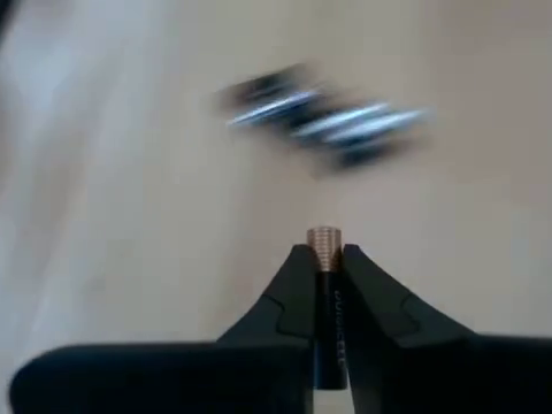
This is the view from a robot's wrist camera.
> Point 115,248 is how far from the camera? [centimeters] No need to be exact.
20 centimeters
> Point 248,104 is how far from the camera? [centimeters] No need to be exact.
21 centimeters
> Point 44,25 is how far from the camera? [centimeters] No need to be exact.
25 centimeters
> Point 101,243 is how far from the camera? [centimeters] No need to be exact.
21 centimeters
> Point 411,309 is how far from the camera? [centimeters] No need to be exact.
7 centimeters
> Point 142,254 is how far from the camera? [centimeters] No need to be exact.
20 centimeters
